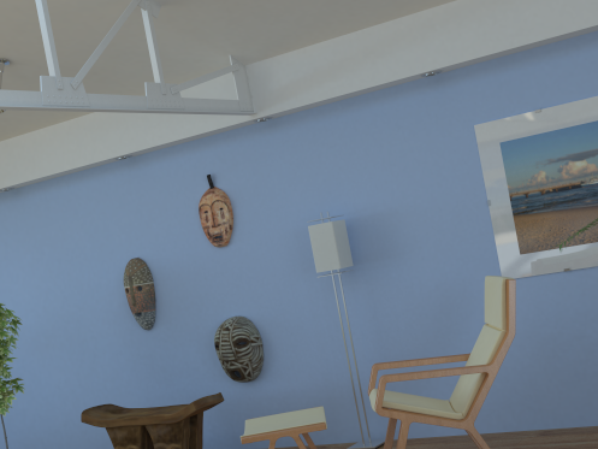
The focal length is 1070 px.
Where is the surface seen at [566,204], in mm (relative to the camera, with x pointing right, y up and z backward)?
(1521, 113, -6206)

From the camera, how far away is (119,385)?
795cm

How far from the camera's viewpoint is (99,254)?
795 cm

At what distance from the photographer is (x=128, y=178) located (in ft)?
25.5

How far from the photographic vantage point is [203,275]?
749cm

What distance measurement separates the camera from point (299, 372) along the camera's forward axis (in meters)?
7.17

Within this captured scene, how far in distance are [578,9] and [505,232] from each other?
4.36ft

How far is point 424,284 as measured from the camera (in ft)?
21.9

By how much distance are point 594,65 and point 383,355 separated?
7.15 feet

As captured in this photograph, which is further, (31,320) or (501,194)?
(31,320)

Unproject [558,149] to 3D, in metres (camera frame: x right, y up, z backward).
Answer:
(1.48, 0.42, -6.20)

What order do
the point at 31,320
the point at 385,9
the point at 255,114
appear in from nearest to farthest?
the point at 385,9
the point at 255,114
the point at 31,320

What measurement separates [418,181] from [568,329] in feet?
4.15

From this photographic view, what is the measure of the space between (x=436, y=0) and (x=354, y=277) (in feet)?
5.92

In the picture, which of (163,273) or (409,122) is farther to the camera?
(163,273)

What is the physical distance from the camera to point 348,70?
6607 millimetres

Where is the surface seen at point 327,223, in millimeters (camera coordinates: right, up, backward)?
(178, 5, -6693)

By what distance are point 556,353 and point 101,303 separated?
344 centimetres

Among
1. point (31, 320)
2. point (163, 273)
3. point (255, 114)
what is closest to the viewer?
point (255, 114)

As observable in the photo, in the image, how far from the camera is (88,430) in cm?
814

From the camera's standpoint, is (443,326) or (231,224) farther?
(231,224)

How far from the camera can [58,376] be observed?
325 inches

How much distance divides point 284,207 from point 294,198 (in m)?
0.10
